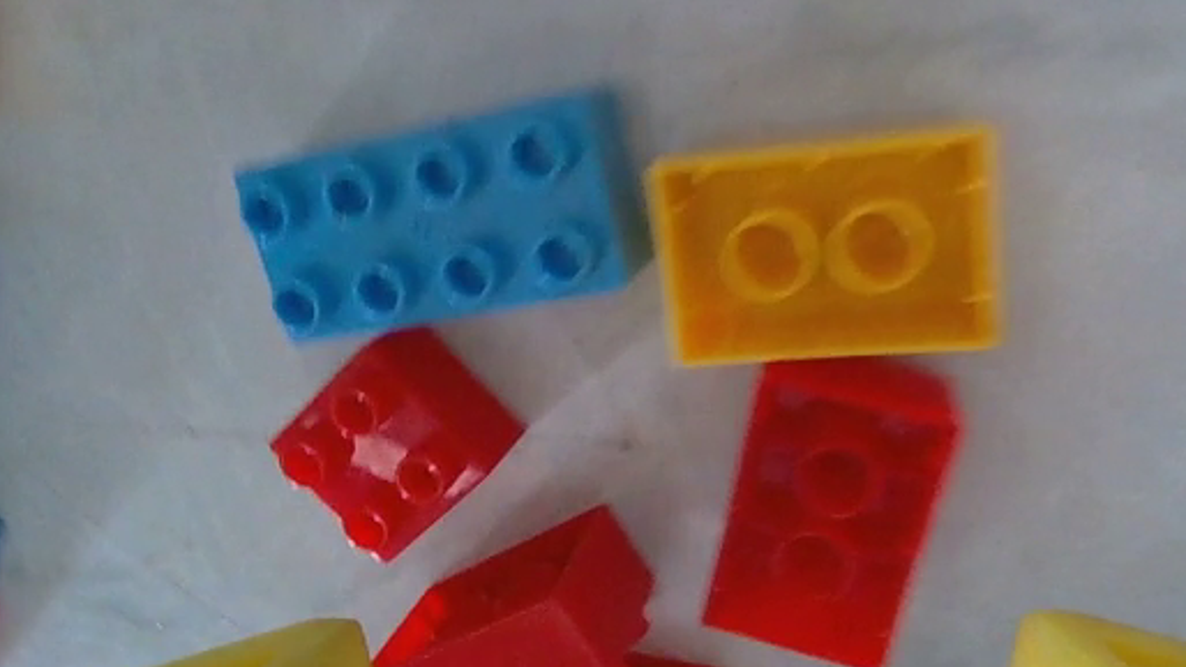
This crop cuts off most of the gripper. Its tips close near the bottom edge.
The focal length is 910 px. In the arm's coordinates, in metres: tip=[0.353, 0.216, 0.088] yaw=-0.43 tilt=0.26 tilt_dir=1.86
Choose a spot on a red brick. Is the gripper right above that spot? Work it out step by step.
Red brick: pixel (831, 506)
Spot straight below the gripper: (743, 451)
Gap right in the image ≈ 0.015 m
Gap up in the image ≈ -0.008 m
Image right, in the arm's axes = (cos(yaw), sin(yaw)) = (cos(-0.43), sin(-0.43)) = (0.909, -0.417)
Image up, in the arm's axes = (-sin(yaw), cos(yaw)) = (0.417, 0.909)
Move = gap right × image right + gap up × image up = 0.015 × (0.909, -0.417) + (-0.008) × (0.417, 0.909) = (0.010, -0.014) m
Goal = tip + move = (0.353, 0.216) + (0.010, -0.014) = (0.363, 0.202) m
Distance to move = √(0.010² + (-0.014)²) = 0.017 m
Lined up (within 0.02 m)? 0.017 < 0.02, so yes
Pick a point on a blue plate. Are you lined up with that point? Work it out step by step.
Blue plate: pixel (441, 213)
Spot straight below the gripper: (743, 451)
Gap right in the image ≈ -0.048 m
Gap up in the image ≈ 0.038 m
Image right, in the arm's axes = (cos(yaw), sin(yaw)) = (cos(-0.43), sin(-0.43)) = (0.909, -0.417)
Image up, in the arm's axes = (-sin(yaw), cos(yaw)) = (0.417, 0.909)
Move = gap right × image right + gap up × image up = -0.048 × (0.909, -0.417) + 0.038 × (0.417, 0.909) = (-0.028, 0.055) m
Goal = tip + move = (0.353, 0.216) + (-0.028, 0.055) = (0.325, 0.271) m
Distance to move = √((-0.028)² + 0.055²) = 0.062 m
Lined up (within 0.02 m)? 0.062 ≥ 0.02, so no
